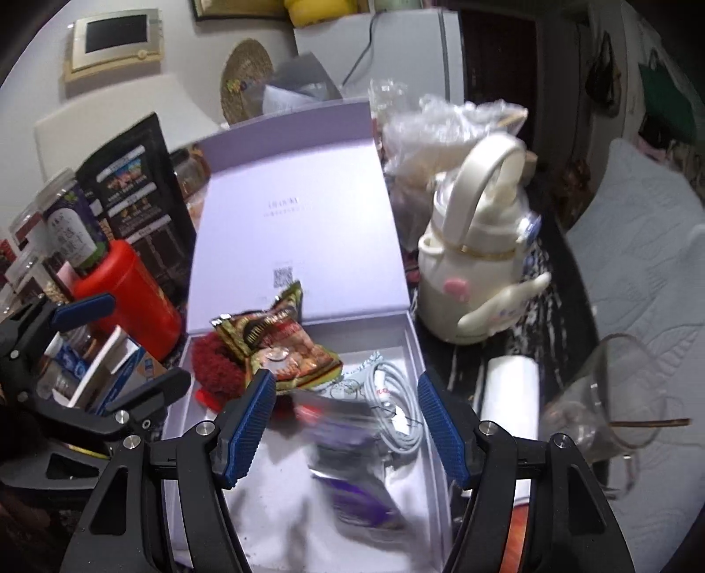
point (321,254) distance to camera: 10.0 inches.
farther from camera (point (481,274) vs point (278,141)): Point (278,141).
distance camera to point (185,142): 14.5 inches.
distance point (305,501) to point (579,299): 16.0 inches.
